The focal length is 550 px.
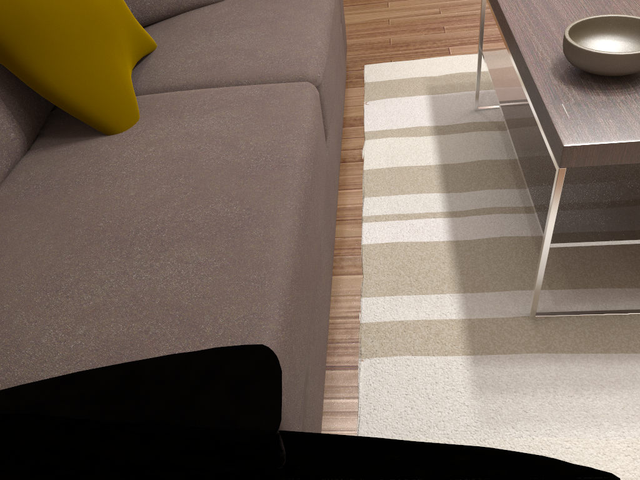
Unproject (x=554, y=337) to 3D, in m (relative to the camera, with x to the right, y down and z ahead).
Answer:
(0.61, 0.25, 1.44)

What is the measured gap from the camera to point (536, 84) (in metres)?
1.32

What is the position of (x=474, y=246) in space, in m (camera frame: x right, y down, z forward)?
(0.48, 0.02, 1.72)

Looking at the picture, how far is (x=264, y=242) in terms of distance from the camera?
1.03 m

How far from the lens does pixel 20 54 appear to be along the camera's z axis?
4.10 feet

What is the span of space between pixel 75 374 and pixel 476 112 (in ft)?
5.91

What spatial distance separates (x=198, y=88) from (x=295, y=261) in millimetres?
786

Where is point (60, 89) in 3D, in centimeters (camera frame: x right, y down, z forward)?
(-61, -35, 130)

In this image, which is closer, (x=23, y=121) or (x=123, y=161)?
(x=123, y=161)

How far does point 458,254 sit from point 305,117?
67cm

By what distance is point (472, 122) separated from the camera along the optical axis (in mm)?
2235

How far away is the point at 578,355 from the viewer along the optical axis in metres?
1.39

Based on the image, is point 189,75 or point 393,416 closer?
point 393,416

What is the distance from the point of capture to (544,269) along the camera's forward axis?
1369 mm

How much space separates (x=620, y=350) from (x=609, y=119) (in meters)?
0.60

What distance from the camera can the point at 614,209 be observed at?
1387 mm

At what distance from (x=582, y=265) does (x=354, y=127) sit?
1097mm

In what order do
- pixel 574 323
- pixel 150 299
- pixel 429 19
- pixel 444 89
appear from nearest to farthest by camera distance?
pixel 150 299 < pixel 574 323 < pixel 444 89 < pixel 429 19

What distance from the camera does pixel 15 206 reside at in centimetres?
120

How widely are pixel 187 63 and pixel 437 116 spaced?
109cm

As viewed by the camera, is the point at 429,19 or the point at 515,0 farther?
the point at 429,19

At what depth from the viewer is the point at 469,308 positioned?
155 cm

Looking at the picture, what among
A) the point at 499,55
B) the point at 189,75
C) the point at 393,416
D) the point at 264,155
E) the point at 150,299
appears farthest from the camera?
the point at 499,55
